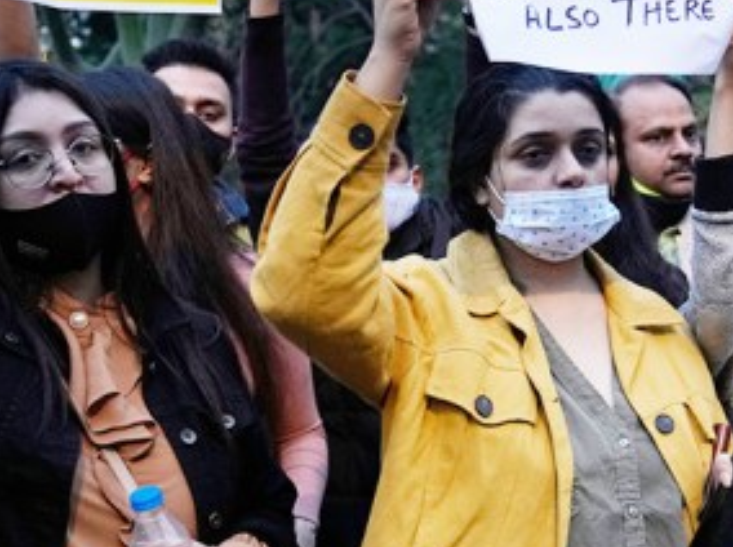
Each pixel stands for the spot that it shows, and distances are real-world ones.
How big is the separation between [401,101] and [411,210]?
4.29ft

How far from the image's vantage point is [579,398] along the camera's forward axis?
8.44 ft

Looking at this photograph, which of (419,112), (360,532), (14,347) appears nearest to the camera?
(14,347)

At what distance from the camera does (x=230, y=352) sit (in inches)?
107

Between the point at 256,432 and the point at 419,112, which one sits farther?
the point at 419,112

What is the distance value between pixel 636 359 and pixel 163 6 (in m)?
1.08

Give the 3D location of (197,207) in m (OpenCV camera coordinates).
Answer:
(-0.36, -0.14, 3.12)

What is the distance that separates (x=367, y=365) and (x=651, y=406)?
537 mm

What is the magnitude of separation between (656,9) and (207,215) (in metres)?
1.06

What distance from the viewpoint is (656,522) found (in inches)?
98.8

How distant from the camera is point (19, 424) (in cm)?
233

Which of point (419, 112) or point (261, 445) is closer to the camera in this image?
point (261, 445)

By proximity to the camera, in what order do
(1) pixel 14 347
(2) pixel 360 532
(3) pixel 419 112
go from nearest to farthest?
(1) pixel 14 347 → (2) pixel 360 532 → (3) pixel 419 112

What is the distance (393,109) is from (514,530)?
2.42 feet

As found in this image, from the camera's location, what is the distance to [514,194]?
2642 millimetres

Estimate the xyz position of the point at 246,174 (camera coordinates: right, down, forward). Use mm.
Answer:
(-265, -221, 3281)

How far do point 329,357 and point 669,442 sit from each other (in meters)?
0.65

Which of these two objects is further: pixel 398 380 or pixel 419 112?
pixel 419 112

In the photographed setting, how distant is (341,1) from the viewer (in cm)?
1357

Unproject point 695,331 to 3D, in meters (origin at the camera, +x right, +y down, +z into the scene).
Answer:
(0.65, 0.11, 2.78)

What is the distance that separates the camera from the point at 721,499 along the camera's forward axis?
2575 millimetres

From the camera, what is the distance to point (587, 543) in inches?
97.3

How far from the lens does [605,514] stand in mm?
2482
